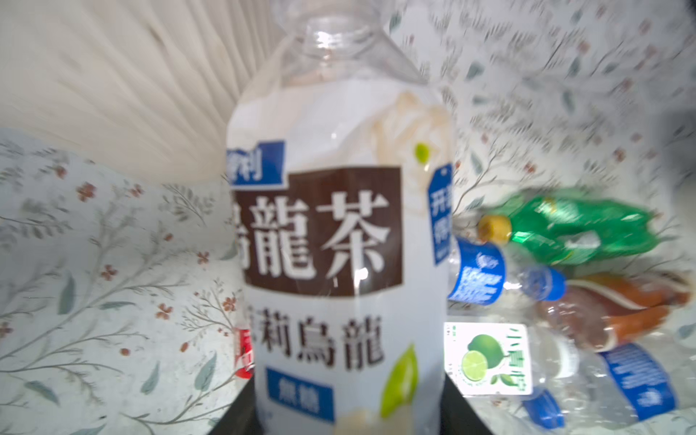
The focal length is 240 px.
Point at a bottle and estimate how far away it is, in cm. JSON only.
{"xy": [571, 230], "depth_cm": 23.8}
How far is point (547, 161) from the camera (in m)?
0.296
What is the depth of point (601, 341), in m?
0.206
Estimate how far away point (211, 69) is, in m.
0.145
